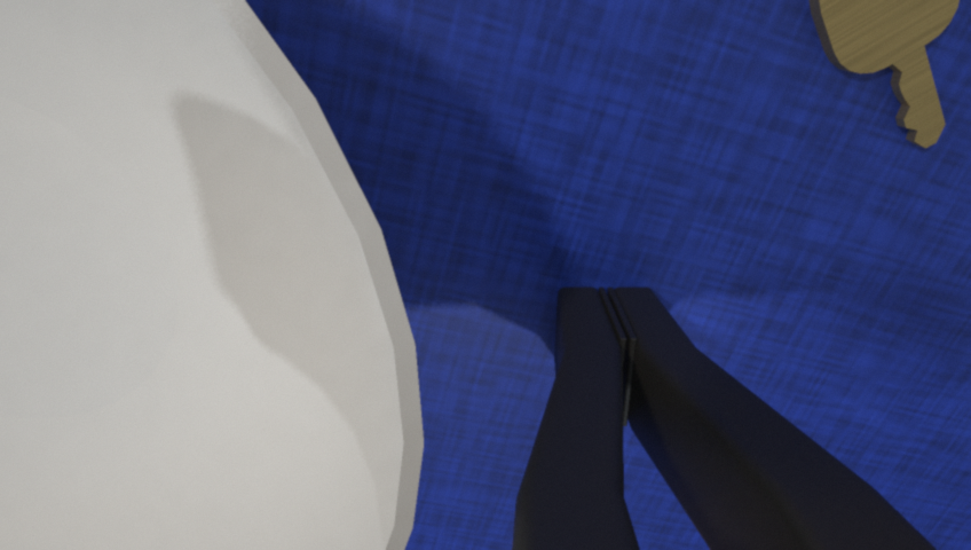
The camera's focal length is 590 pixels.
left or right from the jaws to the key located at (891, 46) ... Right.
pixel (936, 243) lateral side vs the fingertips ... Right.
measured fingertip distance to pixel (938, 509) ... 0.131 m.
pixel (873, 464) camera depth ... 0.174 m.
pixel (873, 464) L/R of the jaws ... Right.
tool tip to pixel (936, 243) along axis ... 0.006 m.
Camera frame vertical offset sign from the tool axis for the key located at (891, 46) ... Up.
